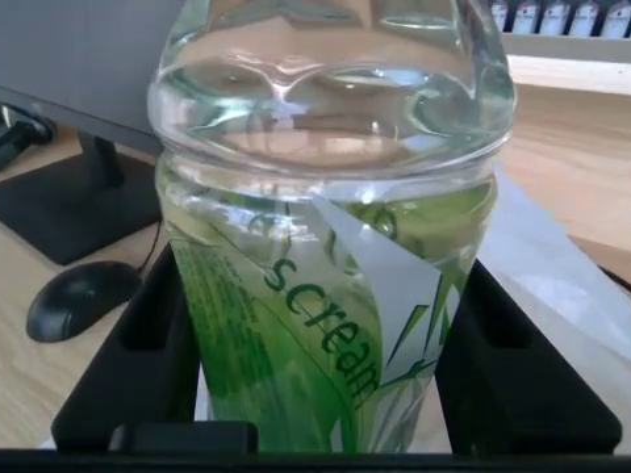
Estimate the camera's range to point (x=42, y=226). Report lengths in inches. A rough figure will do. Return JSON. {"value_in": 16}
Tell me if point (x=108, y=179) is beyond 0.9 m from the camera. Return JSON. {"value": false}
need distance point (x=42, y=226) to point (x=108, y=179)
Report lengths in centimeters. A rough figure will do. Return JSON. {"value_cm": 8}
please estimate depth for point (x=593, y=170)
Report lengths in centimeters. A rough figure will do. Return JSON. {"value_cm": 39}
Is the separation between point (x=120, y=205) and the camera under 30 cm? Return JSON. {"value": false}
